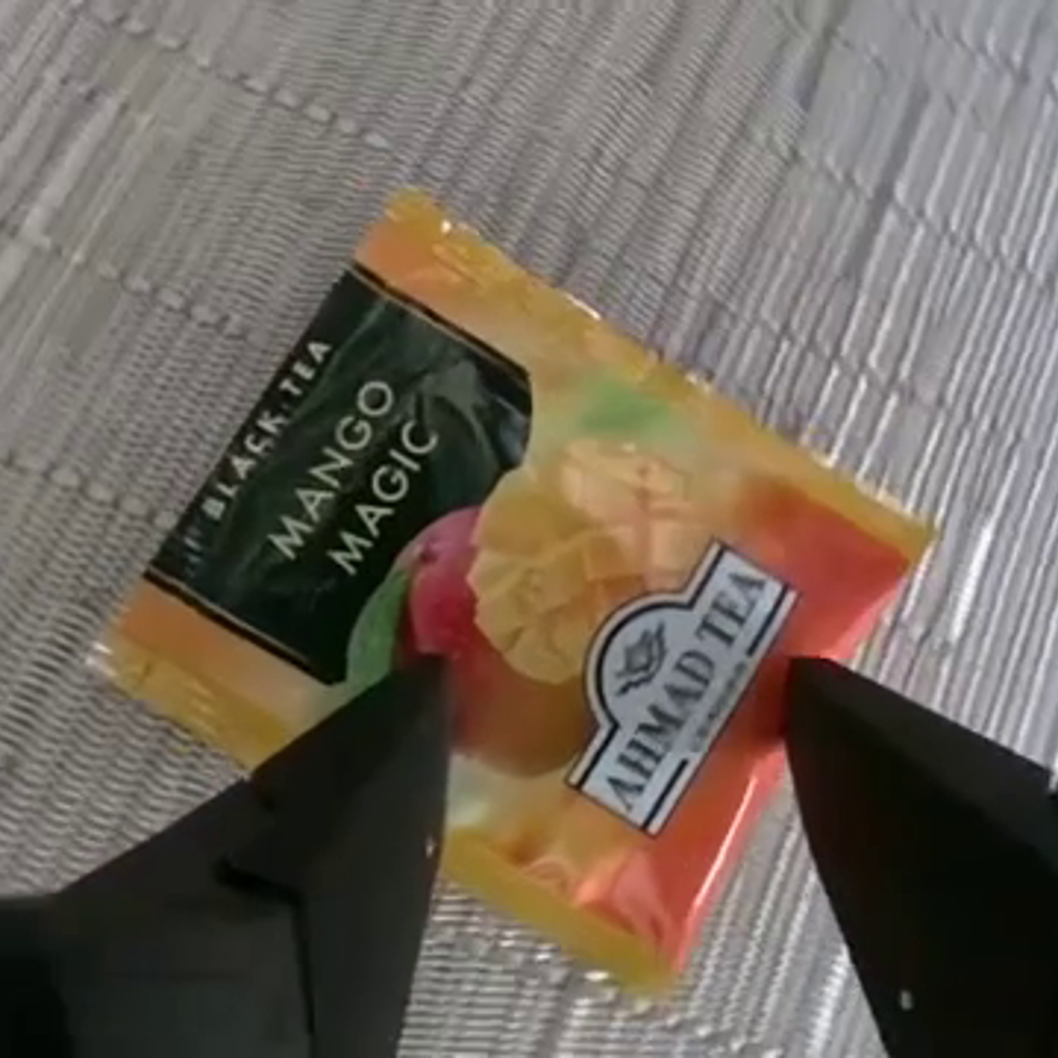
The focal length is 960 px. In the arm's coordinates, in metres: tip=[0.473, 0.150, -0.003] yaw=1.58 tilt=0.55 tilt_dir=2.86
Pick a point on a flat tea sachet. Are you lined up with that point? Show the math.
Flat tea sachet: at (501, 574)
Spot straight below the gripper: (633, 694)
Gap right in the image: about -0.016 m
Gap up in the image: about 0.014 m
Image right, in the arm's axes = (cos(yaw), sin(yaw)) = (cos(1.58), sin(1.58)) = (-0.009, 1.000)
Image up, in the arm's axes = (-sin(yaw), cos(yaw)) = (-1.000, -0.009)
Move = gap right * image right + gap up * image up = -0.016 * (-0.009, 1.000) + 0.014 * (-1.000, -0.009) = (-0.014, -0.016) m
Target = tip + move = (0.473, 0.150) + (-0.014, -0.016) = (0.459, 0.134) m
Distance to move = sqrt((-0.014)^2 + (-0.016)^2) = 0.021 m
Lined up (within 0.02 m)? 0.021 >= 0.02, so no
